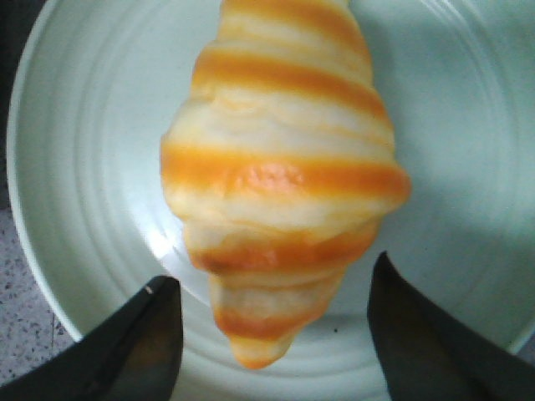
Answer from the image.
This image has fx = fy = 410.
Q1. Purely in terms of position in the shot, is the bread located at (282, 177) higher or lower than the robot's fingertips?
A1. higher

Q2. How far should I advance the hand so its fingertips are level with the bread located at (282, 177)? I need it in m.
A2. 0.011 meters

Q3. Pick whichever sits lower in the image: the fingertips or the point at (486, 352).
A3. the point at (486, 352)

